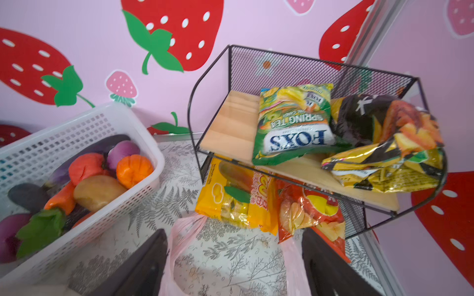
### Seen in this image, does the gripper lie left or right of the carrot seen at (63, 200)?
right

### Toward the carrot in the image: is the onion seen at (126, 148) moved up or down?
down

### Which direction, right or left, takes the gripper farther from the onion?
right

